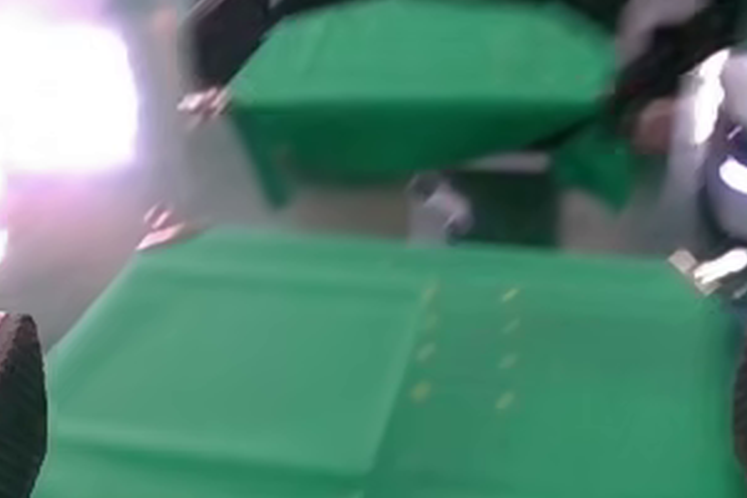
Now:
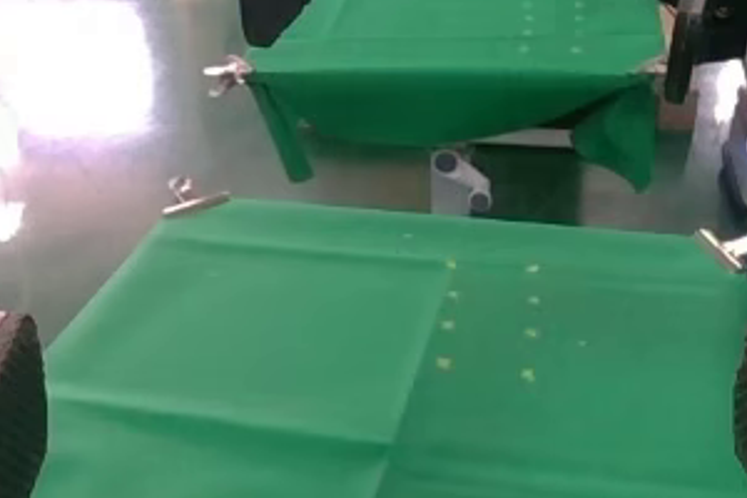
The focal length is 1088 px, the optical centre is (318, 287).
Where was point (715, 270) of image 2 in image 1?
[690, 293]
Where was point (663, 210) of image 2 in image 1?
[639, 233]
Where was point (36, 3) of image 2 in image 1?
[16, 34]
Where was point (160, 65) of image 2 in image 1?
[141, 94]
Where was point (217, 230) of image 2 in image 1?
[196, 260]
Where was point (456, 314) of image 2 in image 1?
[434, 341]
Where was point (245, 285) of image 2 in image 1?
[224, 314]
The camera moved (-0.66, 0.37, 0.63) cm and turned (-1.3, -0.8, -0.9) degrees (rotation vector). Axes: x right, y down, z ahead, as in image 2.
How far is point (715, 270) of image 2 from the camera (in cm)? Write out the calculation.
Match in image 1: (690, 293)
Lens distortion: small
With the camera's turn undone = (690, 293) rotated by (1.3, 0.8, 0.9) degrees = (707, 274)
Parallax in x = 707 - 715 = -8 px, too small to triangulate
Depth ≈ 100.3 cm
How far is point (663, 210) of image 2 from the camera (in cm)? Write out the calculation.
Match in image 1: (639, 233)
Lens distortion: small
With the camera's turn undone = (639, 233) rotated by (1.3, 0.8, 0.9) degrees = (657, 213)
Parallax in x = 657 - 663 = -6 px, too small to triangulate
Depth ≈ 219.9 cm
